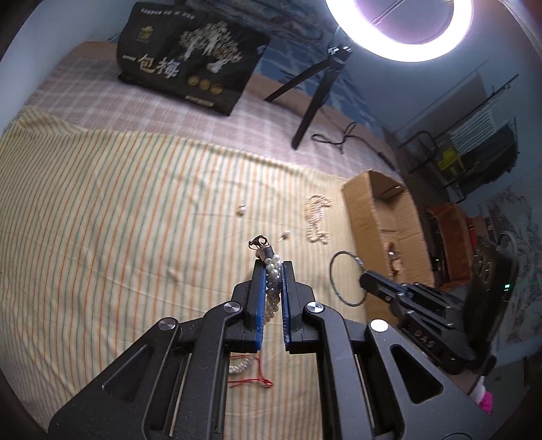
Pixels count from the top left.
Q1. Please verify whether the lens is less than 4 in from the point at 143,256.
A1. no

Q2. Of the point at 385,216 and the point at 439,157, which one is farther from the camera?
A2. the point at 439,157

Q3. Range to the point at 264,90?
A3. 15.6 in

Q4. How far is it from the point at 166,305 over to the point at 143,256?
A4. 2.1 in

